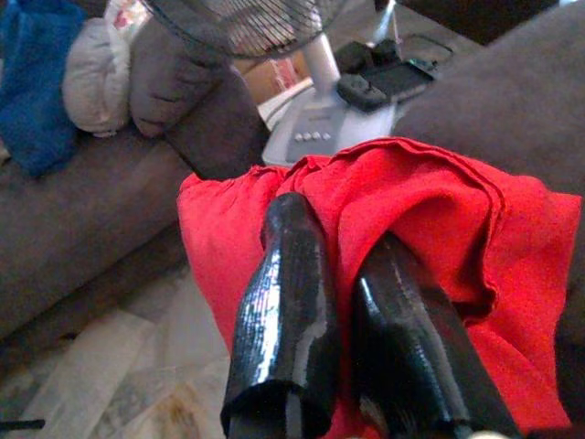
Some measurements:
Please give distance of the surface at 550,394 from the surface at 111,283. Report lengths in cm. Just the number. 103.7
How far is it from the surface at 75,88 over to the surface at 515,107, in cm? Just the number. 83.4
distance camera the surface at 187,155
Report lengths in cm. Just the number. 85.3
